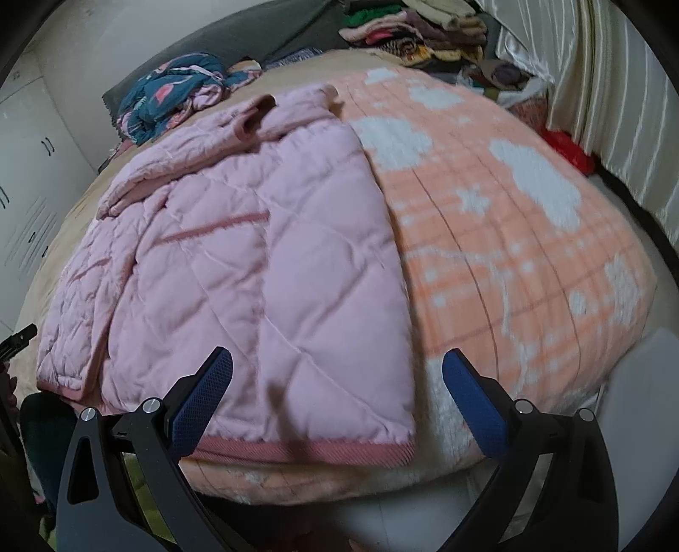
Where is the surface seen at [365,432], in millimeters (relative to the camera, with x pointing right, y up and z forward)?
(13, -74, 109)

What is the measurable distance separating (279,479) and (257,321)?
3.95 inches

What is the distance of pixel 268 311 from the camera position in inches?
6.18

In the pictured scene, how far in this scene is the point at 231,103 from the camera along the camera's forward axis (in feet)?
2.603

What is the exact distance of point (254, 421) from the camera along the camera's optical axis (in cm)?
12.5

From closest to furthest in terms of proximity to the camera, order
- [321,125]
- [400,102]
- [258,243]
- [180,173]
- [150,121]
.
[258,243] → [321,125] → [180,173] → [400,102] → [150,121]

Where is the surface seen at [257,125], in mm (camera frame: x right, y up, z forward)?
(-118, 221, 320)

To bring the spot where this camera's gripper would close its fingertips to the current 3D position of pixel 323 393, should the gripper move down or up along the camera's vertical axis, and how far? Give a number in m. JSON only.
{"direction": "down", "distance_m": 0.022}

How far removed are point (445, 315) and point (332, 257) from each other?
84mm

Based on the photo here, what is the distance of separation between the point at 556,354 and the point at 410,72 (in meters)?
0.763

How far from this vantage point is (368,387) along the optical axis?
0.118 m

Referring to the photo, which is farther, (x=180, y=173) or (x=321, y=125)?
(x=180, y=173)

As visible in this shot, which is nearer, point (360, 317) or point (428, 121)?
point (360, 317)

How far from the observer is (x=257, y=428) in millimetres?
122

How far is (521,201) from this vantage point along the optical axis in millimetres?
202

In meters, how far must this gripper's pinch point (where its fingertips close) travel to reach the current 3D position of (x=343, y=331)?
0.011

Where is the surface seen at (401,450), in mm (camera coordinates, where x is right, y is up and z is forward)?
(30, -82, 102)

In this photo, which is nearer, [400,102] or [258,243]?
[258,243]

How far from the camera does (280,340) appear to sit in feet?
0.473

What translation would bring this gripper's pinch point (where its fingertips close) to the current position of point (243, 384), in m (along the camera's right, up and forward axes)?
(-0.057, -0.026, 0.008)

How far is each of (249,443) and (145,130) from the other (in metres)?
1.807

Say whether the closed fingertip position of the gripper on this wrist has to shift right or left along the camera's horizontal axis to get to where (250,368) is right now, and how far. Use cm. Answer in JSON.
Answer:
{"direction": "left", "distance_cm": 5.3}

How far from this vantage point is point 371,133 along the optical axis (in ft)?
1.044

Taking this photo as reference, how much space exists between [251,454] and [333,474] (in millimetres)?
47

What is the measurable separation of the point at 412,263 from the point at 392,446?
12.7cm

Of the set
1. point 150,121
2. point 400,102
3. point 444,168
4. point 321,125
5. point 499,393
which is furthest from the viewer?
point 150,121

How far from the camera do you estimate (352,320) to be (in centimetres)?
13.9
